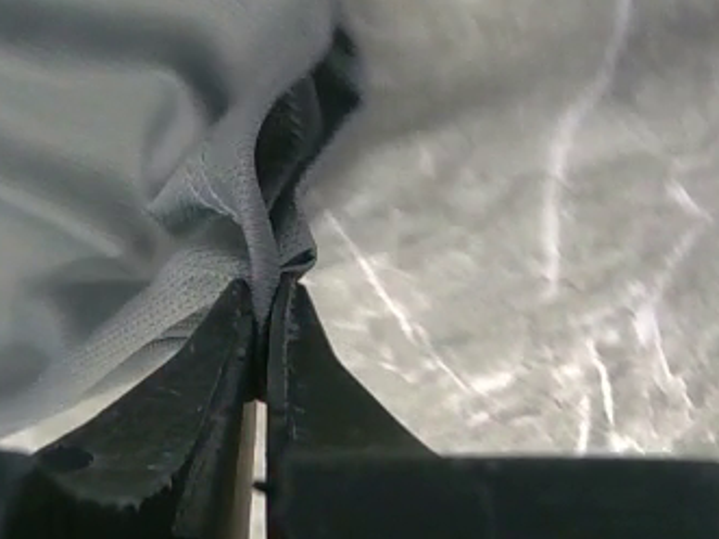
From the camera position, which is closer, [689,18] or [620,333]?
[689,18]

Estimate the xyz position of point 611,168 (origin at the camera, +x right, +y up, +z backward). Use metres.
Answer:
(0.051, 0.021, -0.177)

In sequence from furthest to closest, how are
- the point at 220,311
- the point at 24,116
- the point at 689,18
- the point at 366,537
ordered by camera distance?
the point at 24,116, the point at 689,18, the point at 220,311, the point at 366,537

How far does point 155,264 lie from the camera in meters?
0.202

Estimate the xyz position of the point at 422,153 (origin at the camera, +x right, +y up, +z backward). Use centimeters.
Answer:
(1.3, 2.4, -17.9)

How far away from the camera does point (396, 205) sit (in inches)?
7.34

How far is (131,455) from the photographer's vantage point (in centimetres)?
7.5

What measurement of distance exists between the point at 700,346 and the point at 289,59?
0.375 ft

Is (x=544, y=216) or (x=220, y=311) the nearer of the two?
(x=220, y=311)

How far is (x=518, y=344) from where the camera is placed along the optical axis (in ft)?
0.676

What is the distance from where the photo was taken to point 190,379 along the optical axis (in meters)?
0.098

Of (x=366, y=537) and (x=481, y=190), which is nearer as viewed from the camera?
(x=366, y=537)

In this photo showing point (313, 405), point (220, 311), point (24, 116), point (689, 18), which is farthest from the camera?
point (24, 116)

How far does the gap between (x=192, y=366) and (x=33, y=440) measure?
0.161 meters

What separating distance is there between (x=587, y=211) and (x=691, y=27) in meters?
0.043

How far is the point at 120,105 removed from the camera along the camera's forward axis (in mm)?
179

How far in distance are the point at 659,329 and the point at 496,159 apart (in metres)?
0.058

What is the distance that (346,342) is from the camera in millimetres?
210

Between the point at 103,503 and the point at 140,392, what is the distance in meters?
0.052

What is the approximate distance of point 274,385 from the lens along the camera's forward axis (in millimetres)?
97

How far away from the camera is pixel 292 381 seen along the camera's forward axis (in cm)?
9.7

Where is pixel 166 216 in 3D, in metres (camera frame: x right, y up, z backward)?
(-0.045, 0.012, -0.194)
